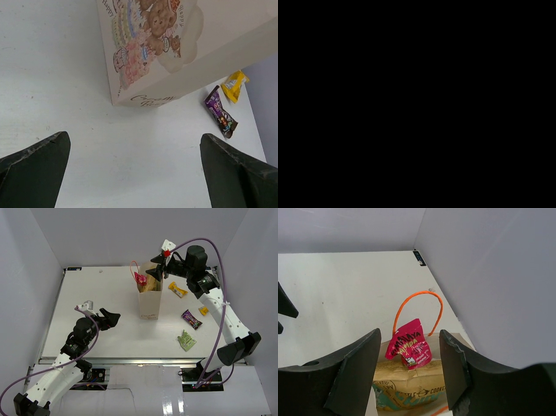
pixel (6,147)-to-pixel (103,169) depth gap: 7 centimeters
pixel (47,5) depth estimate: 38 centimeters
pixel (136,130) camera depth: 42 centimeters
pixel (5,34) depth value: 32 centimeters
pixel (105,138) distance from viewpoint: 37 centimeters
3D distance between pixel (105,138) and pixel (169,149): 14 centimeters
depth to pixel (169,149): 46 centimeters
